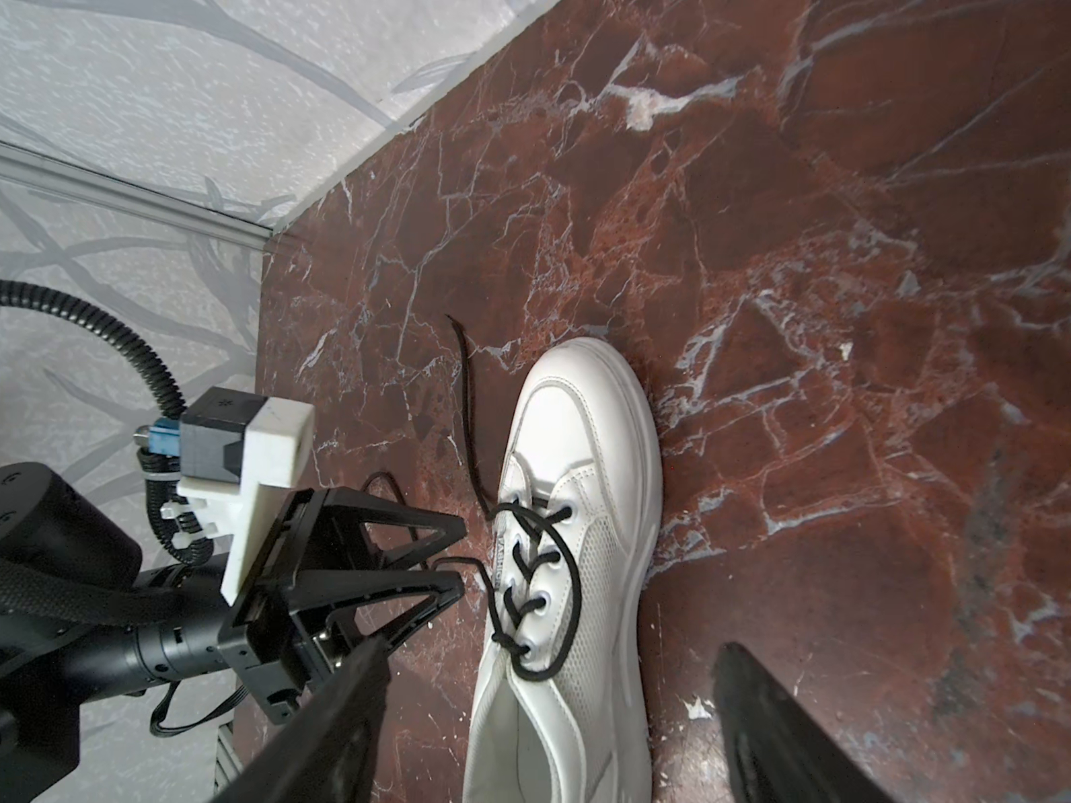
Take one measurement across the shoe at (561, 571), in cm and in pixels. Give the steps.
Real size ≈ 7.5 cm
Opposite edges: (494, 569), (644, 575)
Size in pixels = √((644 - 494)² + (575 - 569)²) = 150 px
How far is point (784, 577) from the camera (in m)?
0.195
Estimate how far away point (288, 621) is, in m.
0.222
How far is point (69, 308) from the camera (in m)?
0.199
